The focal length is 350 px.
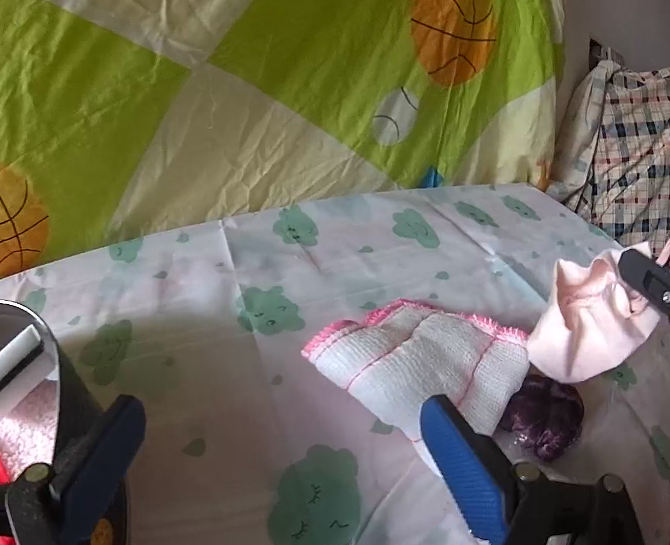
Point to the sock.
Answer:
(589,329)

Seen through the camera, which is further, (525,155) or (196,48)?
(525,155)

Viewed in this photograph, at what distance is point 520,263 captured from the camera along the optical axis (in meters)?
0.316

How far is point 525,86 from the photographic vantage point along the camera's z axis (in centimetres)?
38.2

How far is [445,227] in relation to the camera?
36.3 cm

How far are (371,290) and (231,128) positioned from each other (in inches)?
8.16

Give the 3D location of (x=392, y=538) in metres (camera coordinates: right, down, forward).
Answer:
(0.033, 0.124, 0.129)

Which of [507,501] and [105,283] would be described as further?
[105,283]

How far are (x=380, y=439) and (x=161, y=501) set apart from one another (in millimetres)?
122

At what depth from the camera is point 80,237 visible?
30.0cm

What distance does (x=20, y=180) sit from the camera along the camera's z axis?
8.57 inches

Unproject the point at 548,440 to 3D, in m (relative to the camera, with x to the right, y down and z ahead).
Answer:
(0.119, 0.085, 0.147)

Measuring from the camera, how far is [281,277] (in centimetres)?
28.6

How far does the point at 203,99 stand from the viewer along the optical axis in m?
0.280

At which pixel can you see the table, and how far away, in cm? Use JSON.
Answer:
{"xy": [235, 320], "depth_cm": 24.3}

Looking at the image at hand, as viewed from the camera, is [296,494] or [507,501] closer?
[507,501]

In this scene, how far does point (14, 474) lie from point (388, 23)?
48.2cm

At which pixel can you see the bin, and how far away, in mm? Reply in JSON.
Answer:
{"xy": [7, 314], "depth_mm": 159}

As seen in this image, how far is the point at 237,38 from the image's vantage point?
25.4 centimetres

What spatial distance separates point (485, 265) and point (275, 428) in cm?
24.1
